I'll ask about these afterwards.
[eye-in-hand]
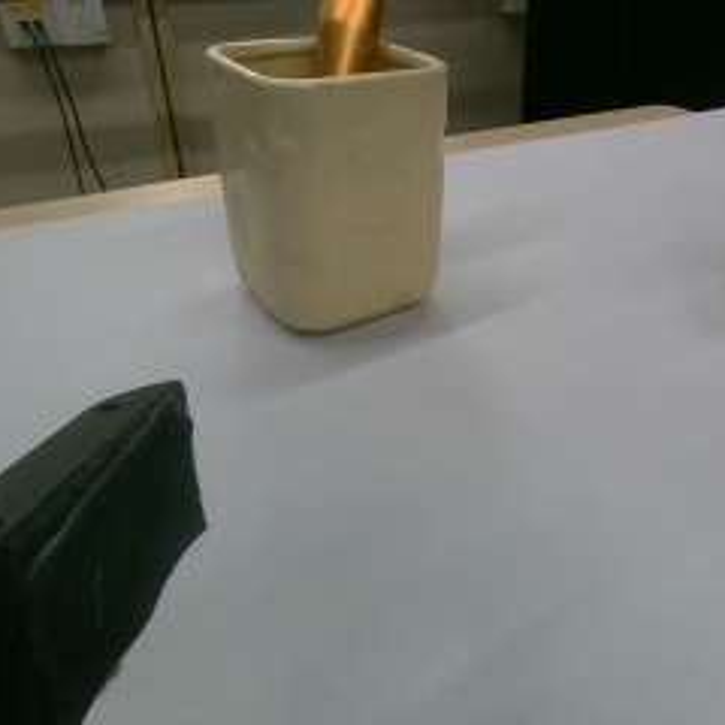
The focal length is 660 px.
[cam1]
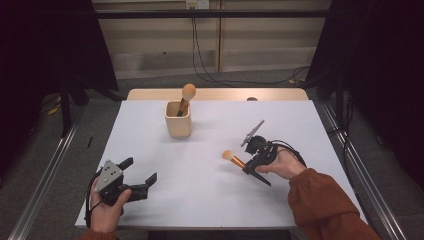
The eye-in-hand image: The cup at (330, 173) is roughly 9.4 centimetres across.
